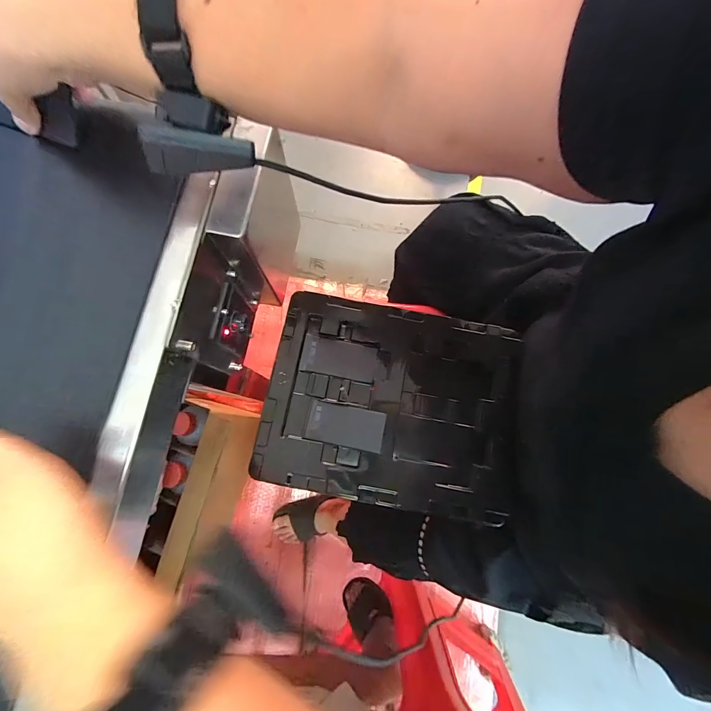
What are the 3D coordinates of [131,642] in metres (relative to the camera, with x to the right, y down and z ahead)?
(-0.099, 0.127, 0.148)

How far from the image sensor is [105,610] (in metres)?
0.151

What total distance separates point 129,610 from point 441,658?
613mm

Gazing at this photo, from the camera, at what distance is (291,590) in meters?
0.862

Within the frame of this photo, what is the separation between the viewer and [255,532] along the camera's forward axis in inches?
36.95

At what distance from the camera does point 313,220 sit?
45.59 inches

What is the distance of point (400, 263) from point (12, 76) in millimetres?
482

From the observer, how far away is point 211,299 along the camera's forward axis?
0.638 m

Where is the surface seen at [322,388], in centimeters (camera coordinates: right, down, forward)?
(-3.8, 3.8, 38.4)

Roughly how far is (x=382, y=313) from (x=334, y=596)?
2.718 ft

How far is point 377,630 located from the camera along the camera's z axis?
675 millimetres

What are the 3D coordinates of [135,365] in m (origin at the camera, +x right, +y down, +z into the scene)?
(-0.167, 0.008, 0.254)

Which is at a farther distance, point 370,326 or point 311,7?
point 370,326

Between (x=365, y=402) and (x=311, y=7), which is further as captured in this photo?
(x=365, y=402)

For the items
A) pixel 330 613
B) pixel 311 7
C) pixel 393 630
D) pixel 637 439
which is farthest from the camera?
pixel 330 613

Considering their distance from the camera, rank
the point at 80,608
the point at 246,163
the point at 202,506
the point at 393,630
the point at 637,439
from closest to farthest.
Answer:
the point at 80,608 → the point at 246,163 → the point at 637,439 → the point at 202,506 → the point at 393,630

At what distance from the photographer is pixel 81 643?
5.54 inches

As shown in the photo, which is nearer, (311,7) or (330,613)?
(311,7)

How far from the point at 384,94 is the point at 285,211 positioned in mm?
1024

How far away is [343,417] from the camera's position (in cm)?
37.3

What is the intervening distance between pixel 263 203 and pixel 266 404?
0.925m

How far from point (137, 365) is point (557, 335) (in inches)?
15.54

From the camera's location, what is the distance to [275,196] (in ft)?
3.549
